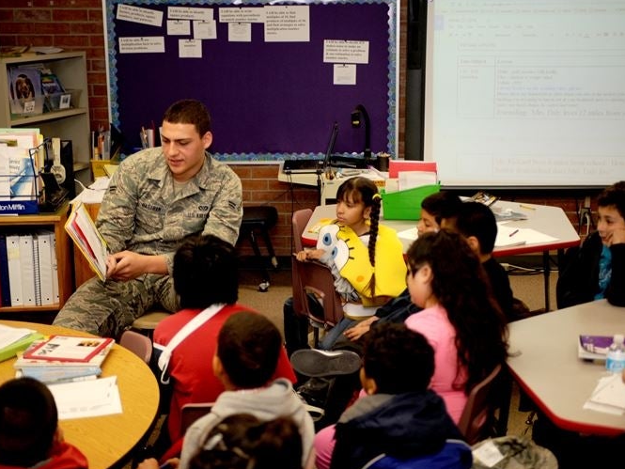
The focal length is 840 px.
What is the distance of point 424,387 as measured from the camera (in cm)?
201

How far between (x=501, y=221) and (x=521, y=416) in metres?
0.97

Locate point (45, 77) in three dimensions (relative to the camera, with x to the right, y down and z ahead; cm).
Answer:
(-166, -98, 524)

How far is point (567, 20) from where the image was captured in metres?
5.35

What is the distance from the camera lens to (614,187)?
3179 mm

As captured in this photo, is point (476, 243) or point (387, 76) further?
point (387, 76)

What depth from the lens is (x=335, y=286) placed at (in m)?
3.31

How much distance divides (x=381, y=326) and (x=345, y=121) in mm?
3663

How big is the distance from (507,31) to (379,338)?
385cm

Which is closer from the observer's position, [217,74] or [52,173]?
[52,173]

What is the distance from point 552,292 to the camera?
17.5 ft

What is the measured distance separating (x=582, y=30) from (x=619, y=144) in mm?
790

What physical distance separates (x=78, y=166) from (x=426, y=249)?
3.48m

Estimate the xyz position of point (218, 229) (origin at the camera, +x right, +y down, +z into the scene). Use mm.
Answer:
(-397, -20, 3536)

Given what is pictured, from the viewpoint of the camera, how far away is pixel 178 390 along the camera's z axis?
7.94 feet

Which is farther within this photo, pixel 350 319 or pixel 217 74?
pixel 217 74

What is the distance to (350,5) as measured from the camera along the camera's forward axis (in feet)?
17.7

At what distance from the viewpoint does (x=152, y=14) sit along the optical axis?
17.8ft

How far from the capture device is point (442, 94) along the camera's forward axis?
5.45 meters

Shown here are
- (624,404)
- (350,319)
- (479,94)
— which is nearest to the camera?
(624,404)

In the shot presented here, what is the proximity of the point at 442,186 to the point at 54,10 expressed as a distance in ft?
9.18

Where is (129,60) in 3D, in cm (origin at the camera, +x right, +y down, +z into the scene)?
(-121, -115, 553)

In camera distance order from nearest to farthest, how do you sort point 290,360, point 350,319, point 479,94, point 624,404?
point 624,404 → point 290,360 → point 350,319 → point 479,94
